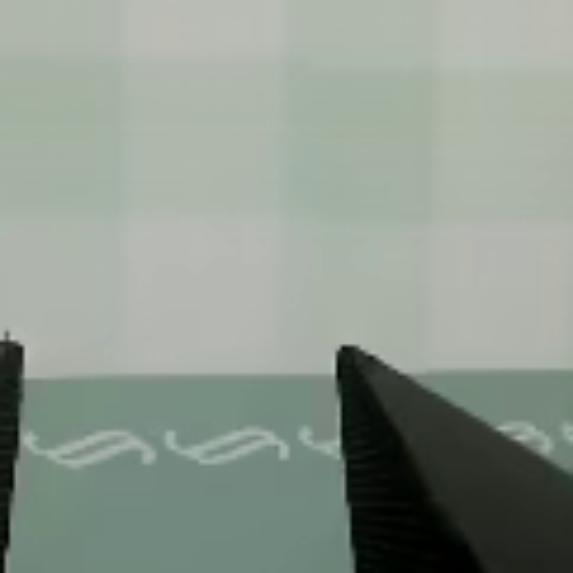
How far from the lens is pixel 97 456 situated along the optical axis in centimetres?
28.4

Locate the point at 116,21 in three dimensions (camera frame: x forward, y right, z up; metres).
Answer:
(0.264, -0.040, 0.063)

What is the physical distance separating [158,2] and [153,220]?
0.172ft

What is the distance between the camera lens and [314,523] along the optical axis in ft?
0.98

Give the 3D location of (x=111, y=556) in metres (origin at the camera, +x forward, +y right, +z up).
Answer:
(0.290, -0.044, -0.068)

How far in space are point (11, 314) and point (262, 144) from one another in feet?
0.24

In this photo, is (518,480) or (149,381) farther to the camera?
(149,381)

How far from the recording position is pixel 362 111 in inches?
10.96

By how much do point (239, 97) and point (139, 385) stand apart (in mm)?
75

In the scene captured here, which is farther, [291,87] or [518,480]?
[291,87]

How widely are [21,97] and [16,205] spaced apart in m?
0.03

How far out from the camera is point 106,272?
0.903ft

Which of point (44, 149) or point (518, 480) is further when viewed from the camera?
point (44, 149)

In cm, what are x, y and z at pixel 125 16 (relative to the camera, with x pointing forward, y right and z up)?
(26.4, -3.8, 6.4)

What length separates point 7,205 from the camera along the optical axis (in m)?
0.27

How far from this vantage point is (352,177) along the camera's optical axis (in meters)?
0.28

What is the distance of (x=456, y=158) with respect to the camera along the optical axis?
11.21 inches

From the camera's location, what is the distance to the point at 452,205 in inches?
11.29

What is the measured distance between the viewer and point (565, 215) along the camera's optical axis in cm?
29.2

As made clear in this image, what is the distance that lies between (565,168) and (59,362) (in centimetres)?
13.5

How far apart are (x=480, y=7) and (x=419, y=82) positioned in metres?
0.02
